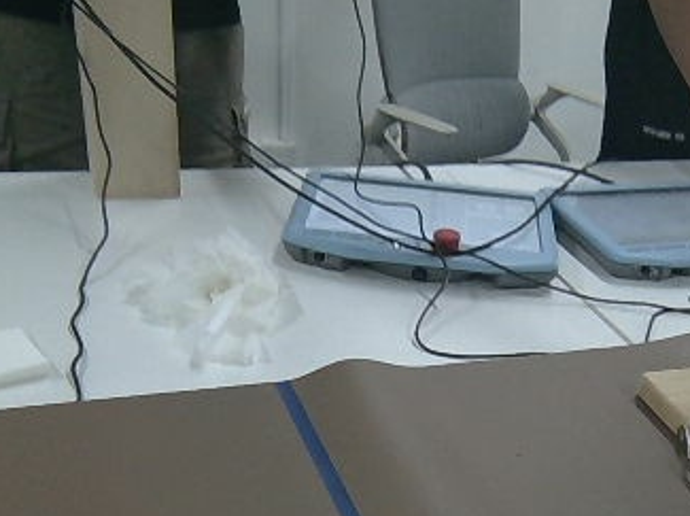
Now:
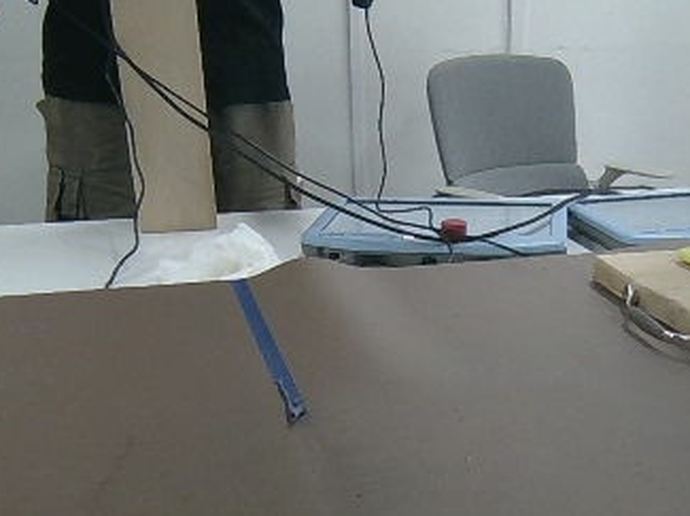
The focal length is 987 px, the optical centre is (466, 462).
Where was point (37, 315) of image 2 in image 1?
[83, 442]
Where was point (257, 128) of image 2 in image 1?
[207, 57]
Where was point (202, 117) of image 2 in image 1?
[171, 88]
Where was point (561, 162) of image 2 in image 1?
[504, 77]
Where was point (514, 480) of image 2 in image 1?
out of view
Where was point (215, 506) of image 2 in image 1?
out of view
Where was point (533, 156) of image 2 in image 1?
[476, 69]
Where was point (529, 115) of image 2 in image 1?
[475, 26]
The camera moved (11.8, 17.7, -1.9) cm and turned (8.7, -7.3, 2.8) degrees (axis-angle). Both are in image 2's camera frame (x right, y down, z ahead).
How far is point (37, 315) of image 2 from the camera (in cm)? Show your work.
In image 1: (83, 442)
Lens distortion: small
With the camera's turn undone = (83, 442) rotated by (-8.7, 7.3, -2.8) degrees = (222, 606)
Parallax in y = 606 − 315 = 291 px
Pixels from centre = 606 − 462 = 144 px
Depth = (focal length × move down − pixels from centre × move ahead) / parallax = (987 × 17.7 − 144 × (-1.9)) / 291 = (17469.9 − (-273.6)) / 291 = 17743.5 / 291 = 61.0 cm
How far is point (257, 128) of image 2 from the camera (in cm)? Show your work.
In image 1: (207, 57)
Lens distortion: small
With the camera's turn undone = (207, 57) rotated by (-8.7, 7.3, -2.8) degrees = (332, 240)
Parallax in y = 240 − 128 = 112 px
Pixels from centre = 240 − 462 = -222 px
Depth = (focal length × move down − pixels from centre × move ahead) / parallax = (987 × 17.7 − (-222) × (-1.9)) / 112 = (17469.9 − 421.8) / 112 = 17048.1 / 112 = 152.2 cm
